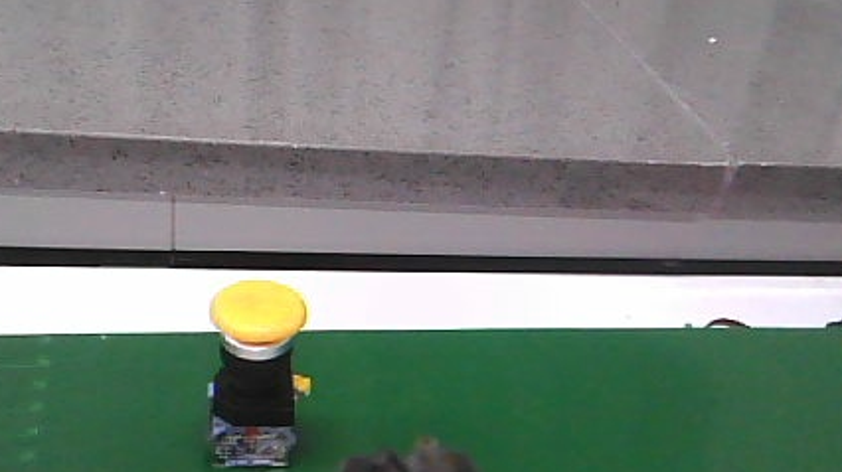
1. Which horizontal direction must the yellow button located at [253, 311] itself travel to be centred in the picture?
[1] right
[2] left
1
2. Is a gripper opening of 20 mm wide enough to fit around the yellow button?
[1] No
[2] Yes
1
